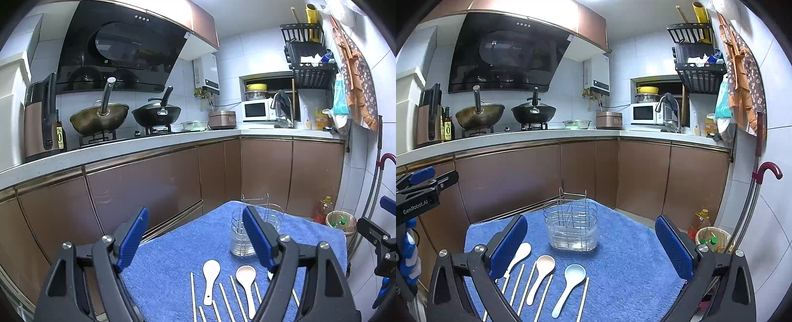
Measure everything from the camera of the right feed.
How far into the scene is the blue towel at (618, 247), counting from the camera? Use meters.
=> 0.414 m
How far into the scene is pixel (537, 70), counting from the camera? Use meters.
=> 0.954 m
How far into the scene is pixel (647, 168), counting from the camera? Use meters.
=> 1.126 m
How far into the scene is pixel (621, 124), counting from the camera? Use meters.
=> 1.602 m
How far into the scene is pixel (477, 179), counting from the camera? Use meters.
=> 0.511 m
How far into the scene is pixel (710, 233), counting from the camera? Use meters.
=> 0.650 m
